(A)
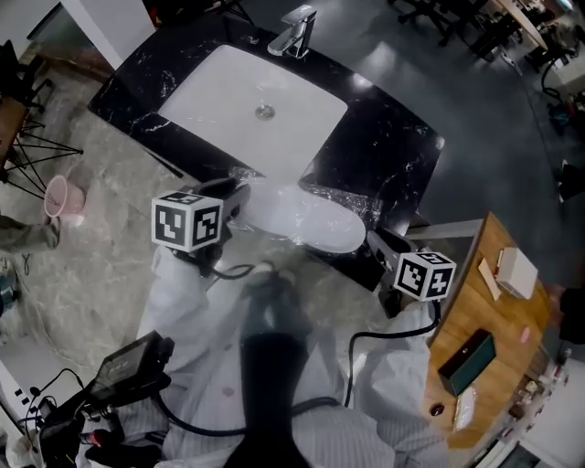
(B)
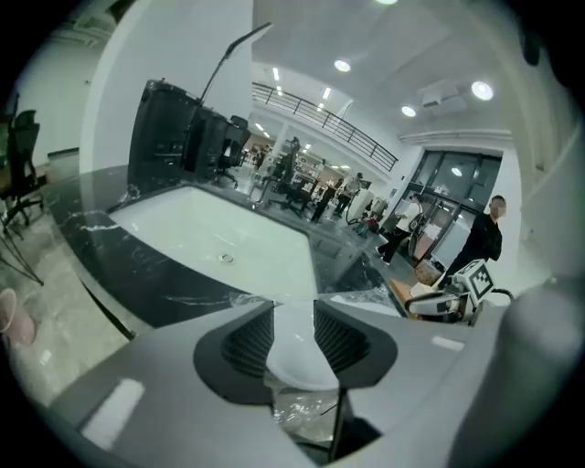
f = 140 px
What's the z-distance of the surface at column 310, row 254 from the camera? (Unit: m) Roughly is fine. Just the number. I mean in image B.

0.4

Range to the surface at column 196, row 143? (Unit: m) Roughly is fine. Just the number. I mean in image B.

1.3

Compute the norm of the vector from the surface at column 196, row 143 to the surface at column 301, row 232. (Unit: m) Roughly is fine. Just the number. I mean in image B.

1.8

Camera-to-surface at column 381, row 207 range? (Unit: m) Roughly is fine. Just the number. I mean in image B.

5.1

